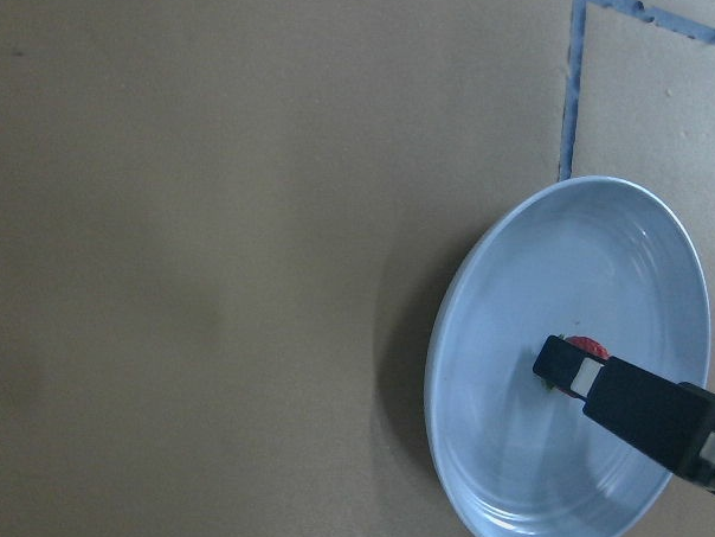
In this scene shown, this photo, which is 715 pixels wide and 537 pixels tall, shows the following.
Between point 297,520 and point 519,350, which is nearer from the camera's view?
point 297,520

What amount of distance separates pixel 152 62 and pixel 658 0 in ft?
0.965

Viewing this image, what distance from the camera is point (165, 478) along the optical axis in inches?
8.64

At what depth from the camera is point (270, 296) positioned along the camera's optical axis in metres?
0.233

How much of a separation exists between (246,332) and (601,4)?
262 millimetres

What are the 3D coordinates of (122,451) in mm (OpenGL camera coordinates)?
(-91, -70, -211)

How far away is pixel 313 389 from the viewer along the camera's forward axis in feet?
0.807

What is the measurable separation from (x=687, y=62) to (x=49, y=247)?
367mm

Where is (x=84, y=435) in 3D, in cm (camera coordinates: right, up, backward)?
(-10.2, -6.2, -20.5)

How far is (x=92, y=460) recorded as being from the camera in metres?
0.207

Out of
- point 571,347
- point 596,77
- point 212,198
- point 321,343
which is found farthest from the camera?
point 596,77

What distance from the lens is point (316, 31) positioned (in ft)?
0.764

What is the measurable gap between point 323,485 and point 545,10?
0.861ft

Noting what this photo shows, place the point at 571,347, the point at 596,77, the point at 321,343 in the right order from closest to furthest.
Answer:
the point at 321,343
the point at 571,347
the point at 596,77

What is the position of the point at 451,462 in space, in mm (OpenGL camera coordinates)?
(46, -95, -270)

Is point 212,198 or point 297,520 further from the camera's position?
point 297,520

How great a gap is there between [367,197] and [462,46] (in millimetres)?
89

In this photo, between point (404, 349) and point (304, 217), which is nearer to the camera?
point (304, 217)

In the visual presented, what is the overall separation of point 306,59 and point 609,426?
0.672ft

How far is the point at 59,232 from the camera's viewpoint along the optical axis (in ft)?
0.642

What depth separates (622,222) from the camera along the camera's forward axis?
310 millimetres

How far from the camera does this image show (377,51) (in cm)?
24.7

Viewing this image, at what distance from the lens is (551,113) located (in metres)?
0.295
